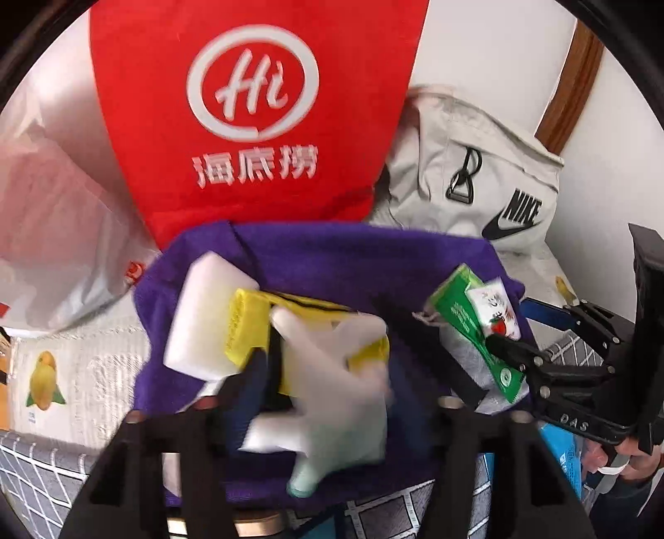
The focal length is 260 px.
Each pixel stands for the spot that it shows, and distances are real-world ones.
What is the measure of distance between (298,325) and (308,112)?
14.3 centimetres

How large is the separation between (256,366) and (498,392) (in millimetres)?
210

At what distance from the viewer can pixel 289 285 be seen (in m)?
0.215

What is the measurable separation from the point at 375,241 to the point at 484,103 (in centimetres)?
20.8

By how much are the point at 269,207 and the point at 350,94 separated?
0.383ft

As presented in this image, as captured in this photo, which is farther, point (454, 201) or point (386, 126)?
point (454, 201)

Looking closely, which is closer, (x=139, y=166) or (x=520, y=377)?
(x=139, y=166)

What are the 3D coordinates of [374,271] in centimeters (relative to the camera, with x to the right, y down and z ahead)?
(4.5, -1.6, 24.0)

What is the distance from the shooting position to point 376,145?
0.182 metres

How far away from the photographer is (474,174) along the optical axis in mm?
219

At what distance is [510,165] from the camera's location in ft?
0.697

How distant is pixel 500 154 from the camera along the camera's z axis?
20.6 centimetres

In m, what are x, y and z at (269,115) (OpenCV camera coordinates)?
(-0.039, -0.116, 0.141)

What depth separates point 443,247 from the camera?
0.809 ft

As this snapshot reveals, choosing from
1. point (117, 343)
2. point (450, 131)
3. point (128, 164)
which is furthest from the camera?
point (450, 131)

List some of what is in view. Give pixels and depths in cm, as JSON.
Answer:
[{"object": "glove", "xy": [336, 398], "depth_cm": 11.9}, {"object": "purple towel", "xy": [332, 256], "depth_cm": 23.5}, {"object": "white sponge", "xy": [203, 319], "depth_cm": 14.3}, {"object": "yellow pouch", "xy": [244, 327], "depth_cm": 13.8}]

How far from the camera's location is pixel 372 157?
0.630 feet

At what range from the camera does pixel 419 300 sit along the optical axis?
230 mm
